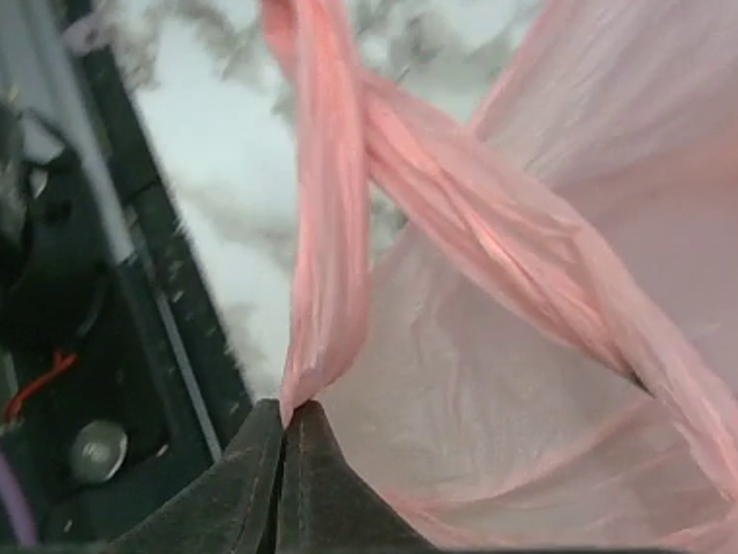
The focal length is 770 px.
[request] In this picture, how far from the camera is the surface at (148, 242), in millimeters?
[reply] 412 mm
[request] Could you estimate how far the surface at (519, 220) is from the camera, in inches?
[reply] 5.4 in
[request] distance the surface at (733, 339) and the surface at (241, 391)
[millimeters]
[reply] 209 mm
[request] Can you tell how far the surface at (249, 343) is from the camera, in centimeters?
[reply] 35.9 cm
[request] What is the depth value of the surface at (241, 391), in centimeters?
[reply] 35.2 cm
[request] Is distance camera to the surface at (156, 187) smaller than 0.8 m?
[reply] yes
